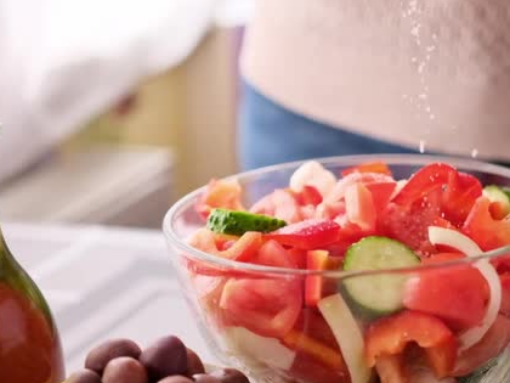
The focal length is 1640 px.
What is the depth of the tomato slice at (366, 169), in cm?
106.5
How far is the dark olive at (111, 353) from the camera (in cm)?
89.6
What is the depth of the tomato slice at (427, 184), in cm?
97.5
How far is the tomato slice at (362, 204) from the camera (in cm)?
95.6
